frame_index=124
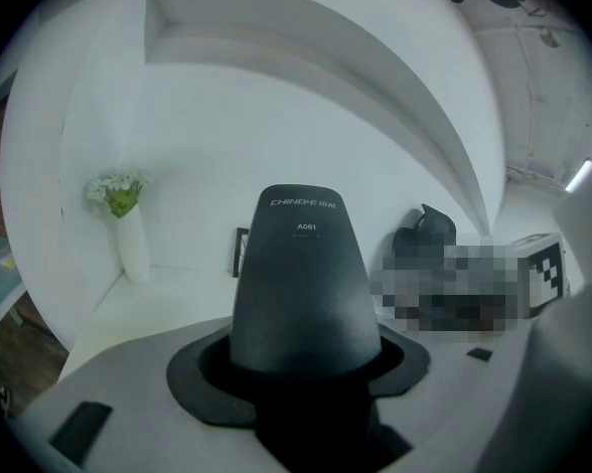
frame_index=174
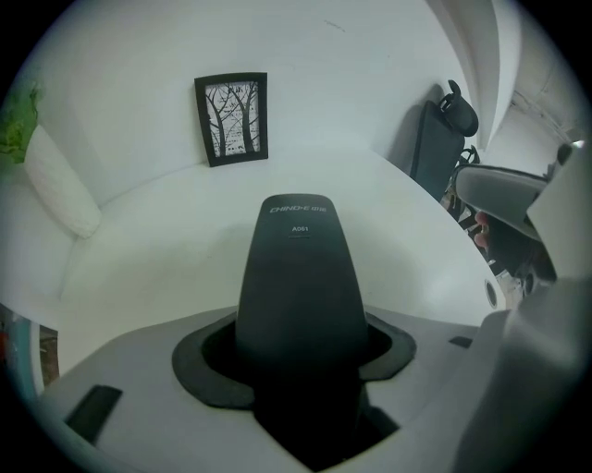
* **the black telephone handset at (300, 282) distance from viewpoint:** 7.3 centimeters.
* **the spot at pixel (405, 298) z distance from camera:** 12.6 centimeters.
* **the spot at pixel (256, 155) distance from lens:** 23.8 centimeters.
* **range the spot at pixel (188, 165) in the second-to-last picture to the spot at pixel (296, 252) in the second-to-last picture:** 38.0 centimeters.
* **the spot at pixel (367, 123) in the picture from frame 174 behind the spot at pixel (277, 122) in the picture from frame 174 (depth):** 7.7 centimeters.
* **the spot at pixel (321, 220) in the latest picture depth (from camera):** 9.6 centimeters.
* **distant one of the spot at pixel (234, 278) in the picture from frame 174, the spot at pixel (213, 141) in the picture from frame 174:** The spot at pixel (213, 141) in the picture from frame 174.
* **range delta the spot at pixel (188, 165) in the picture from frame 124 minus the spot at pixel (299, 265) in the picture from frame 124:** 21.8 centimeters.
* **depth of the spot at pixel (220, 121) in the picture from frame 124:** 29.1 centimeters.
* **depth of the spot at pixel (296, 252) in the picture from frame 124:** 9.1 centimeters.
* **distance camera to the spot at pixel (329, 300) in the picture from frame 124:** 7.4 centimeters.
